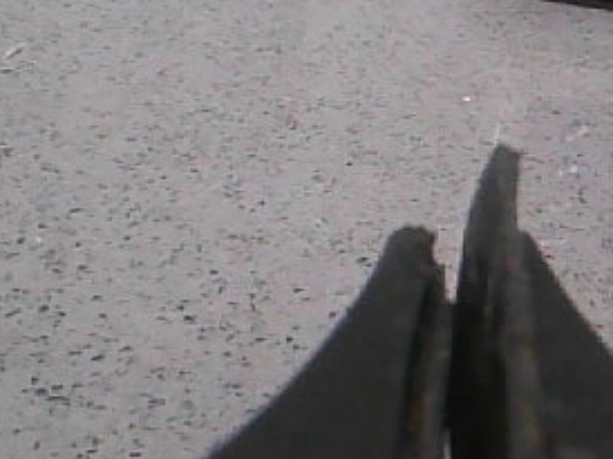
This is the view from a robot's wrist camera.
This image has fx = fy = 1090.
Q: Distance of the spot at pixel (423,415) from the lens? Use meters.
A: Maybe 0.093m.
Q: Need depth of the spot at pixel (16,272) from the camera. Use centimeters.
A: It's roughly 28.2cm from the lens.
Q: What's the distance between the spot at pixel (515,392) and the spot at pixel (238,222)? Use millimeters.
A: Roughly 224mm in a straight line.
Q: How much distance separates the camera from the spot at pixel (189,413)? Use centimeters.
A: I'd estimate 24.3cm.
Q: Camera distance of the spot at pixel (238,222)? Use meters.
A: Around 0.308m.
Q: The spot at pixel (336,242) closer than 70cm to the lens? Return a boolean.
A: true
